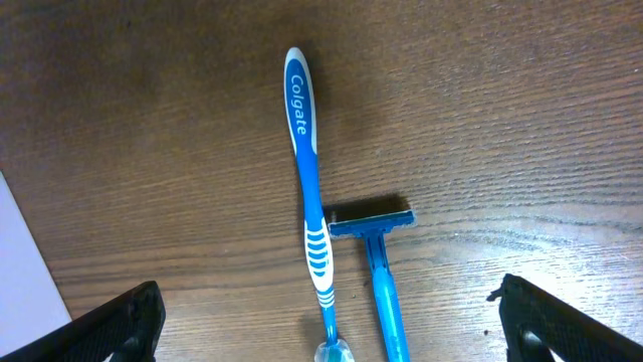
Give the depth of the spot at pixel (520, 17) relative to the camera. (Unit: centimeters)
About 13.4 cm from the camera.
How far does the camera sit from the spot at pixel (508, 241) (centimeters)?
About 15.7 cm from the camera.
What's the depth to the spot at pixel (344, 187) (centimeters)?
It's 16.3 cm away.
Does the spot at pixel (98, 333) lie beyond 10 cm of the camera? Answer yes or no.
no
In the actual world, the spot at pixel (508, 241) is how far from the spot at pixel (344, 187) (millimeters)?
It comes to 84 mm.
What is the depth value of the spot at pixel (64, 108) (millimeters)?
The camera is 177 mm from the spot at pixel (64, 108).
